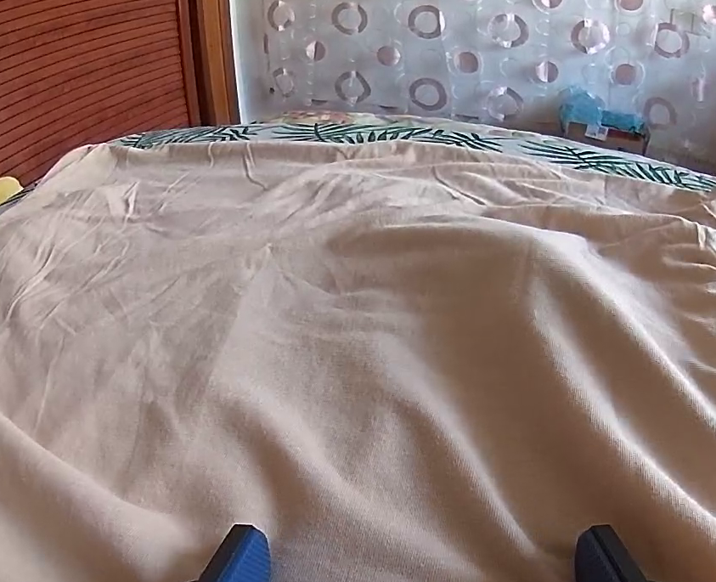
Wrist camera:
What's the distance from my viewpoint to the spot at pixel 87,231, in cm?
29.0 centimetres.
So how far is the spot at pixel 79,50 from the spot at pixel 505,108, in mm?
1534 millimetres.
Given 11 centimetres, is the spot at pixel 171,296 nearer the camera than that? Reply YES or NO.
NO.
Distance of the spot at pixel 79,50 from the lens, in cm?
93.4 centimetres.
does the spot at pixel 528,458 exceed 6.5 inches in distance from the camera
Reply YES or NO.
NO.
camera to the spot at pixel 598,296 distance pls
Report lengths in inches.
6.2 inches.
